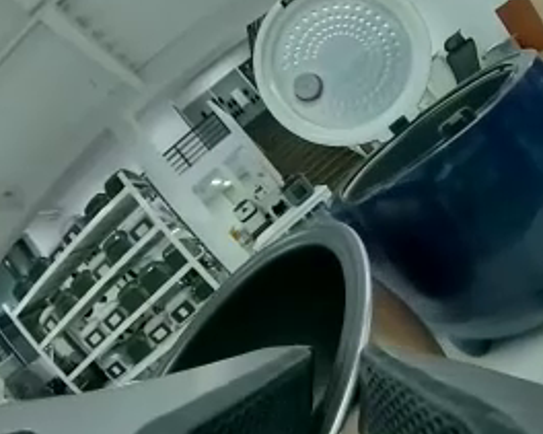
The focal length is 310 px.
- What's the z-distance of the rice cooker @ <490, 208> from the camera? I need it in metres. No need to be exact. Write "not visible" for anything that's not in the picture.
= 0.2
